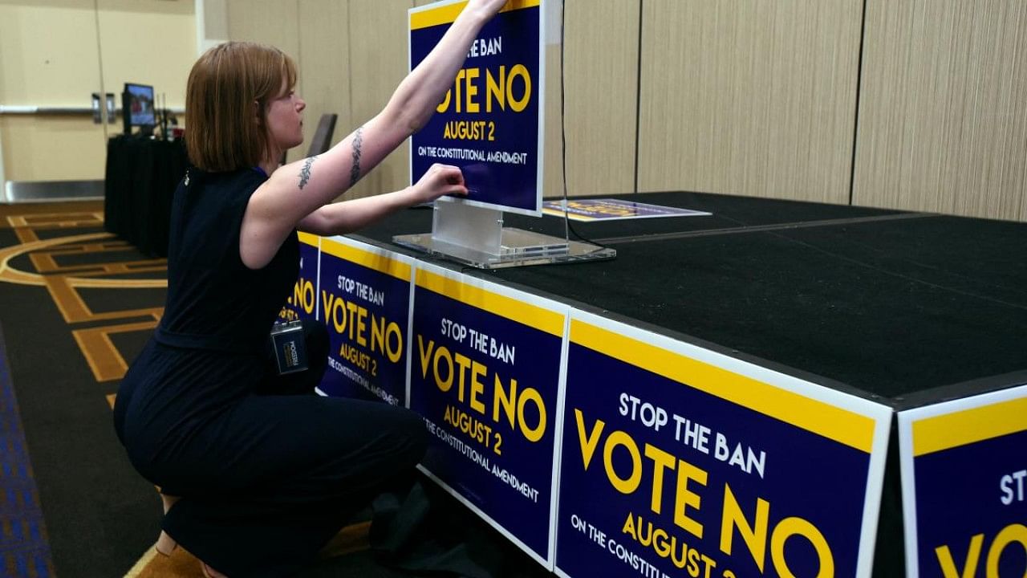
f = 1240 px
1. How far back from the lens is the campaign yard sign seen at column 490, row 399?
A) 271 cm B) 66 cm C) 134 cm D) 33 cm
A)
2. how far away is the campaign yard sign seen at column 490, row 399 from pixel column 432, row 293
A) 57 cm B) 21 cm C) 34 cm
C)
3. Compute the depth of pixel column 533, row 22 in camera coordinates.
A) 581 cm B) 2647 cm C) 272 cm D) 1240 cm
C)
4. Find the distance between pixel column 920, row 442 and the camera.
A) 136 cm B) 195 cm C) 280 cm
B)
